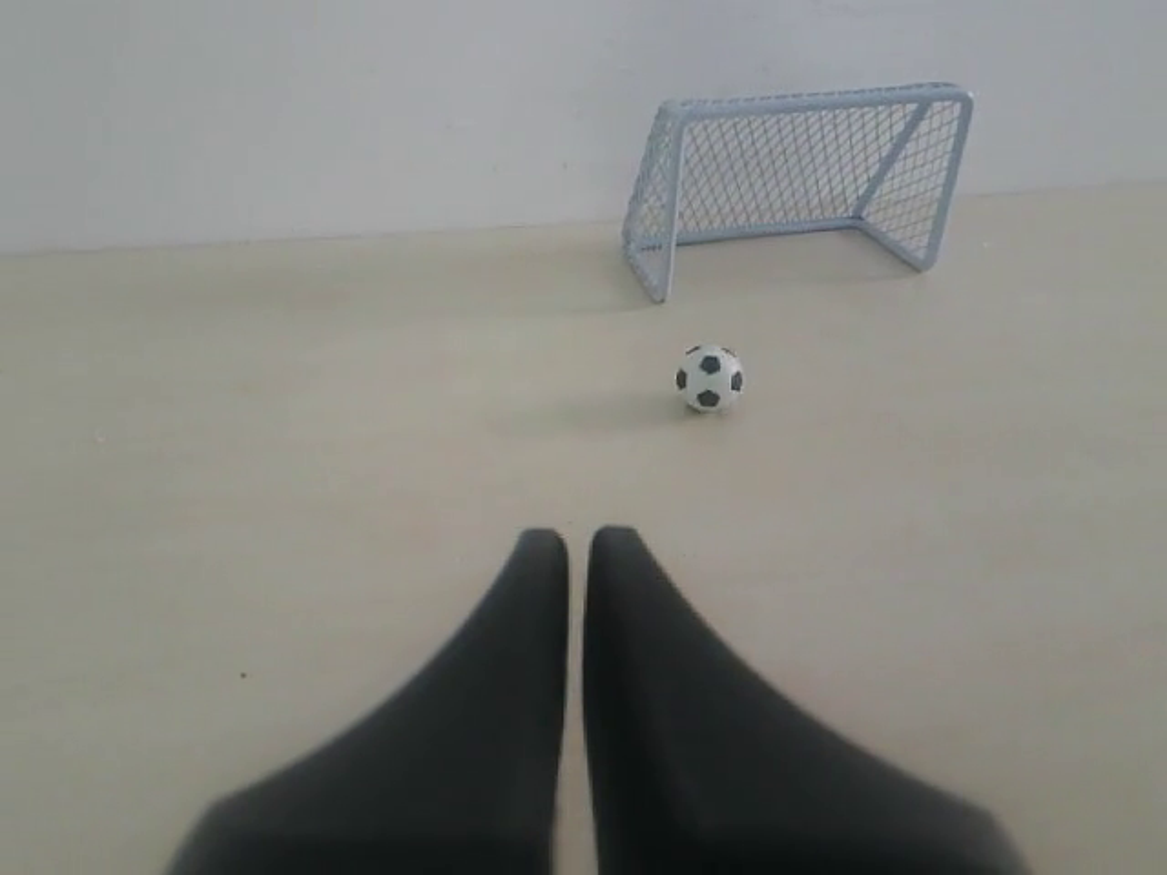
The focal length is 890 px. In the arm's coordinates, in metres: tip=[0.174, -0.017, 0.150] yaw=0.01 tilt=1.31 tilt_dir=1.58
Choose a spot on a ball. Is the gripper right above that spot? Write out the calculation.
Ball: at (710, 378)
Going straight down, the gripper lands: below the picture
Error right in the picture ≈ 0.068 m
Error up in the picture ≈ 0.313 m
Picture right, in the arm's axes = (cos(yaw), sin(yaw)) = (cos(0.01), sin(0.01)) = (1.000, 0.010)
Picture up, in the arm's axes = (-sin(yaw), cos(yaw)) = (-0.010, 1.000)
Move = error right × picture right + error up × picture up = 0.068 × (1.000, 0.010) + 0.313 × (-0.010, 1.000) = (0.065, 0.314) m
New position = tip + move = (0.174, -0.017) + (0.065, 0.314) = (0.239, 0.297) m
Length of the move = √(0.065² + 0.314²) = 0.321 m
Lined up (within 0.02 m)? 0.321 ≥ 0.02, so no
